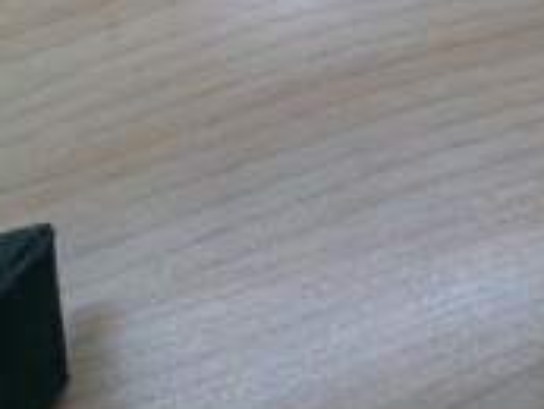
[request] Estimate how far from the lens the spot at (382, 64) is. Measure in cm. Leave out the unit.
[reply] 12.9
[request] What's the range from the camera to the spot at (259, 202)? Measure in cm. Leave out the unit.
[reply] 11.5
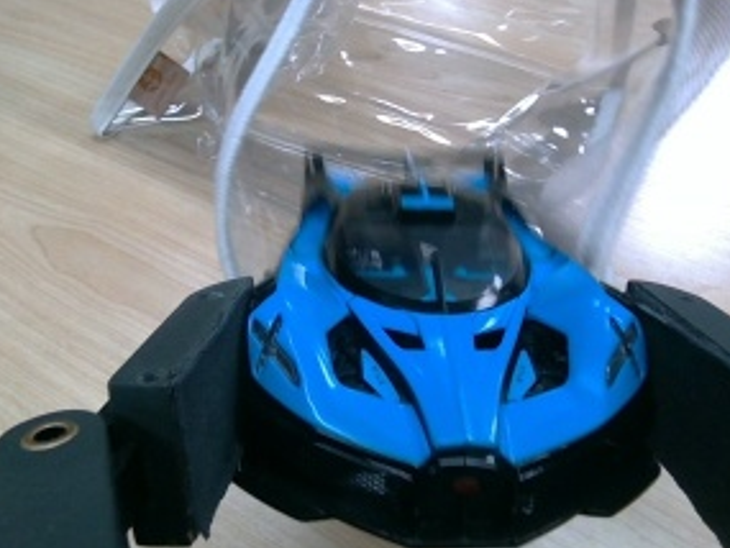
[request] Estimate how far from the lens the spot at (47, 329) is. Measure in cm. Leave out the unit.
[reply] 22.6
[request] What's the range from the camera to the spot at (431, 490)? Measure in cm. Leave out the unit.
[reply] 6.8
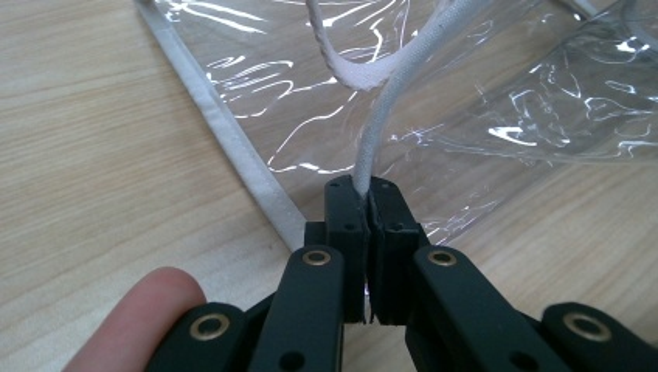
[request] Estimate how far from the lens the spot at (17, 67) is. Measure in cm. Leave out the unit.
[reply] 16.0
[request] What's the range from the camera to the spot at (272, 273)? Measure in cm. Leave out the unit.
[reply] 12.0
